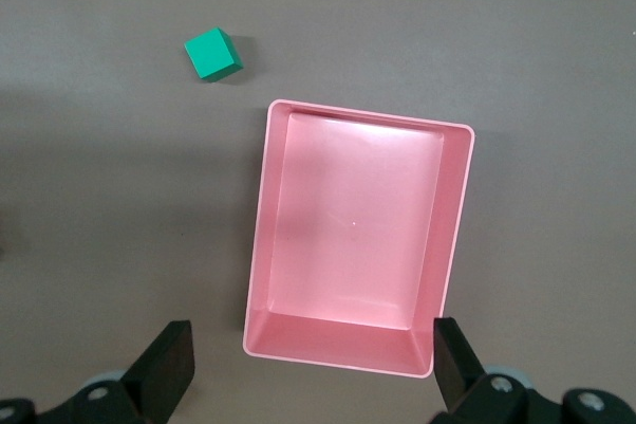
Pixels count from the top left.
[request] How far does the hand have to reach forward to get level with the pink rectangular bin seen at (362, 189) (centimeters)?
[reply] 42.3 cm
[request] The green cube — how far ahead of the fingertips along the approach axis (centimeters)?
[reply] 37.7 cm
[request] In which direction and by how much should the end effector translate sideways to align with the green cube (centimeters)?
[reply] 14.7 cm to the left
[request] Lateral offset, tool tip to the pink rectangular bin (centimeters)?
[reply] 4.7 cm to the right
[request] Need the vertical delta between the gripper's pointing axis and the green cube in tool coordinates. Use centimeters.
[reply] 17.3 cm up
